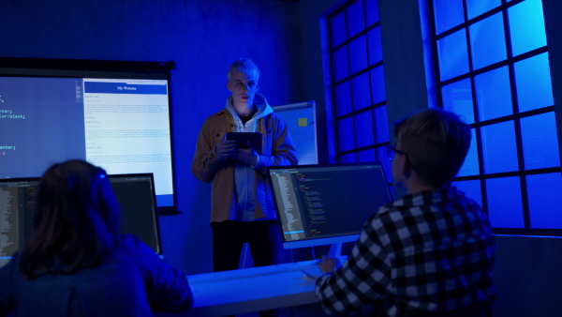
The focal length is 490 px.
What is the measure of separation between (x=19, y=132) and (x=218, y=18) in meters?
2.11

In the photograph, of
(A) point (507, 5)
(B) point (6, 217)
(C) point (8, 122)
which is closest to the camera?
(B) point (6, 217)

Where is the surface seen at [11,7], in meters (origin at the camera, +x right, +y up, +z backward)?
(-2.31, 1.29, -4.18)

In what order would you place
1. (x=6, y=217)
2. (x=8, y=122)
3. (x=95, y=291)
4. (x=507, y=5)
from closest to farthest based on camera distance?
(x=95, y=291) → (x=6, y=217) → (x=507, y=5) → (x=8, y=122)

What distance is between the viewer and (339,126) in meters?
4.72

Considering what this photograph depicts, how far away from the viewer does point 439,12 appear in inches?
137

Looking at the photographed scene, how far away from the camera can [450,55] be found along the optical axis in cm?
342

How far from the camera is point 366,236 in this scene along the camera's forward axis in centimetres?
116

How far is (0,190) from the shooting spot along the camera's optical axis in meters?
1.65

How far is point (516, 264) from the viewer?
283 cm

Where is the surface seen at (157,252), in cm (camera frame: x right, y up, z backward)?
(-43, -33, -171)

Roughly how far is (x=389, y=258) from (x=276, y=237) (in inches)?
51.3

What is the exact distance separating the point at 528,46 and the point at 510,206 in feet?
3.17

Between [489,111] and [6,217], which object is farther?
[489,111]

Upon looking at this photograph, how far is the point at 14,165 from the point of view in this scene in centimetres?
406

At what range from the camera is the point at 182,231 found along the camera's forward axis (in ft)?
14.9

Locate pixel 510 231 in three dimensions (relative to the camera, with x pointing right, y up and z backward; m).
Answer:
(1.42, -0.45, -3.01)

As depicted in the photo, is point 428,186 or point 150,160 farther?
point 150,160

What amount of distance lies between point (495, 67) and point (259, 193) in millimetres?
1757

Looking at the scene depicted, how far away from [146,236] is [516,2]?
254 centimetres

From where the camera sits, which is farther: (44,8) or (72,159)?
(44,8)

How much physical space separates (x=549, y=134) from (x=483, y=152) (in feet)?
1.56

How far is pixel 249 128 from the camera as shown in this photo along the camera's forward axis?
8.57ft
